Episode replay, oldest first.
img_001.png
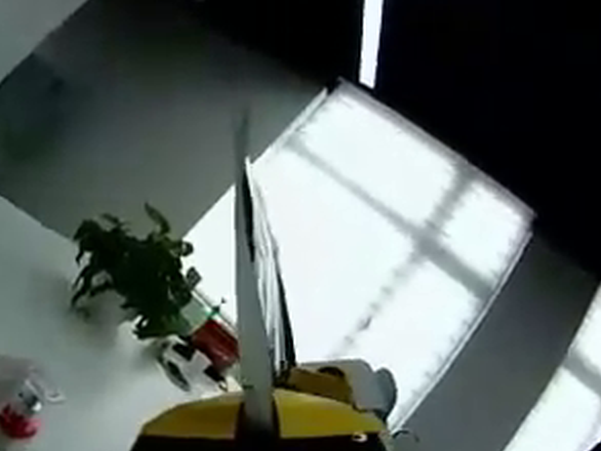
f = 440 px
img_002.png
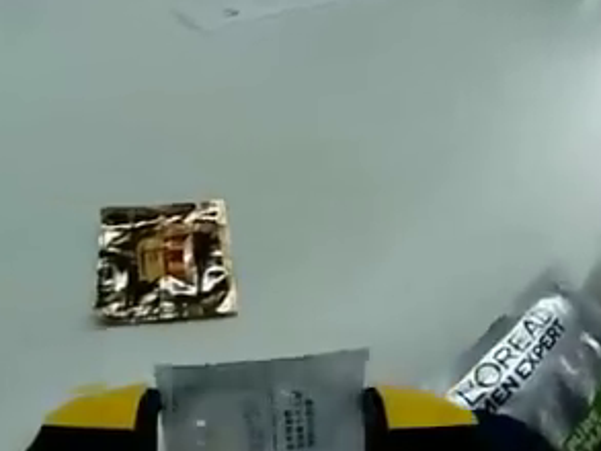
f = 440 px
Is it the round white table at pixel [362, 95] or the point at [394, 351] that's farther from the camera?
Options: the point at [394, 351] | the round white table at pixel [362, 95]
the round white table at pixel [362, 95]
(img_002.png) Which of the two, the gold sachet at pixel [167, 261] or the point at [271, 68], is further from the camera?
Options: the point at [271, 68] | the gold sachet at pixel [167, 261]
the point at [271, 68]
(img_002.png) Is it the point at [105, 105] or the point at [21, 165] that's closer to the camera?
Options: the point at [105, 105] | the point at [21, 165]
the point at [21, 165]
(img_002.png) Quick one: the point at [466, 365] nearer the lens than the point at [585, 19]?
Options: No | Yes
Yes
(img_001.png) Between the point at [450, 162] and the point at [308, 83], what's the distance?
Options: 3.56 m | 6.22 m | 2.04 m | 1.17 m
1.17 m
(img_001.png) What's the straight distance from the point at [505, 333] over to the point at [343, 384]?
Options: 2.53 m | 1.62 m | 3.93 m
2.53 m
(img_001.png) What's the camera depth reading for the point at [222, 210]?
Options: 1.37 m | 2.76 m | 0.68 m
2.76 m
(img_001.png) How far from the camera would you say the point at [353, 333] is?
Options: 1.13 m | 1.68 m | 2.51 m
2.51 m
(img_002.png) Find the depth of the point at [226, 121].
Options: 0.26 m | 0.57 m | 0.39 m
0.26 m
